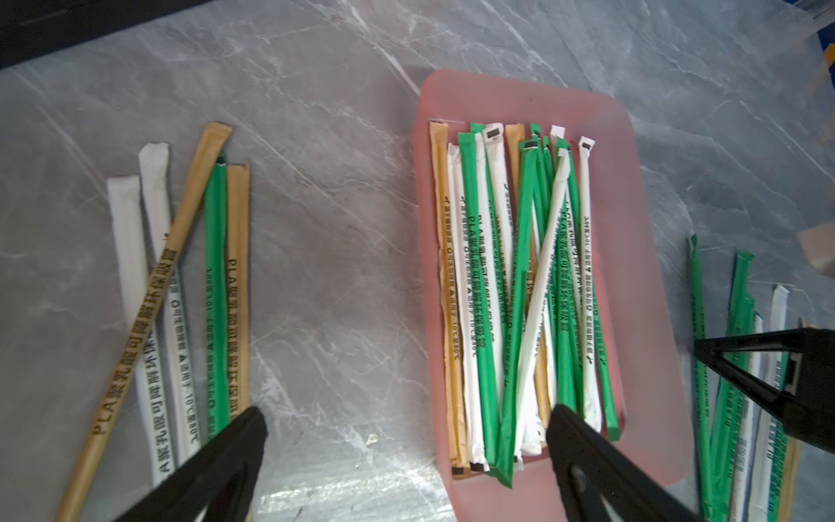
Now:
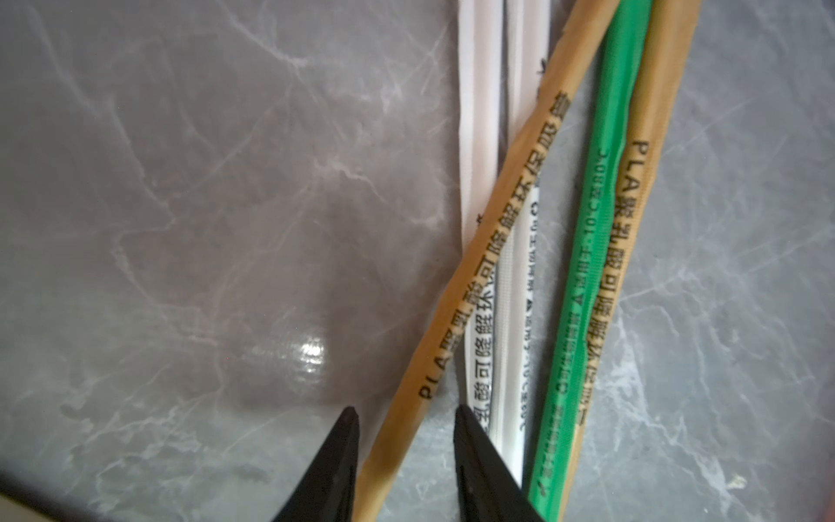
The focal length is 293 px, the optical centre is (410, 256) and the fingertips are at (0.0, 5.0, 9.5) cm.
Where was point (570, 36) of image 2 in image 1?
[175, 221]
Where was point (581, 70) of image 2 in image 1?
[180, 235]
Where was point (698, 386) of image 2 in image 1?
[322, 382]
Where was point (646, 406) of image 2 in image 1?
[291, 403]
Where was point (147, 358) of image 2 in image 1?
out of view
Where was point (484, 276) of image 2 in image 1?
[133, 347]
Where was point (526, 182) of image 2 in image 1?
[153, 292]
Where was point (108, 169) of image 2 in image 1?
out of view
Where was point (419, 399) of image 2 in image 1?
[93, 436]
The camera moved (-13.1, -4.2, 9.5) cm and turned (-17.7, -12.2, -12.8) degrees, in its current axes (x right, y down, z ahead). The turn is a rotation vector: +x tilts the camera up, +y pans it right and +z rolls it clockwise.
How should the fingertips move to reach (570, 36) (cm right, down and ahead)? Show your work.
In image 1: (175, 221)
Lens distortion: small
With the camera's turn undone = (175, 221) rotated by (17.7, 12.2, 12.8) degrees = (267, 89)
Disparity in x = 267 - 570 = -303 px
Pixels from centre = 267 - 410 = -143 px
Depth = (focal length * move right - pixels from centre * move ahead) / disparity = (293 * (-13.1) - (-143) * 9.5) / (-303) = (-3838.3 - (-1358.5)) / (-303) = -2479.8 / (-303) = 8.2 cm
Right of the camera: about 4.5 cm
Down from the camera: about -5.8 cm
Offset = (right, down, depth) - fingertips = (4.5, -5.8, 8.2) - (0.0, 5.0, 9.5) = (4.5, -10.8, -1.3) cm
Is that point where the fingertips would close? no
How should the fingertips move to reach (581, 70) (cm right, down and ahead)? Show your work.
In image 1: (180, 235)
Lens distortion: small
With the camera's turn undone = (180, 235) rotated by (17.7, 12.2, 12.8) degrees = (271, 105)
Disparity in x = 271 - 581 = -310 px
Pixels from centre = 271 - 410 = -139 px
Depth = (focal length * move right - pixels from centre * move ahead) / disparity = (293 * (-13.1) - (-139) * 9.5) / (-310) = (-3838.3 - (-1320.5)) / (-310) = -2517.8 / (-310) = 8.1 cm
Right of the camera: about 4.8 cm
Down from the camera: about -4.9 cm
Offset = (right, down, depth) - fingertips = (4.8, -4.9, 8.1) - (0.0, 5.0, 9.5) = (4.8, -9.9, -1.4) cm
Is that point where the fingertips would close? no
